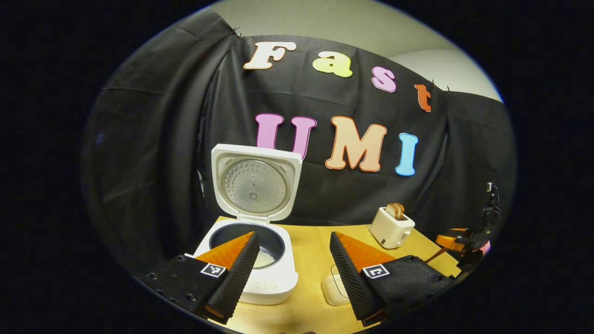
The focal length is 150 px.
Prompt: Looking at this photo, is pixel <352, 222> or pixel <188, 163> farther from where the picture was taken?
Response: pixel <352, 222>

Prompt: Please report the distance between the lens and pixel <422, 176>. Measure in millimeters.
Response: 668 mm

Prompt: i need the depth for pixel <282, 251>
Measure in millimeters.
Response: 315 mm

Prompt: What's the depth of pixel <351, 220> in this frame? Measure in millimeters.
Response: 802 mm

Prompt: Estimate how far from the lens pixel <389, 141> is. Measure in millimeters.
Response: 700 mm

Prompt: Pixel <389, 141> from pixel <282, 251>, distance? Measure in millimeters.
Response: 785 mm

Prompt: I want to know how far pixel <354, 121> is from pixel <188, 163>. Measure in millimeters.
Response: 847 mm

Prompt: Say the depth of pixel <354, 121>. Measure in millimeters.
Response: 678 mm

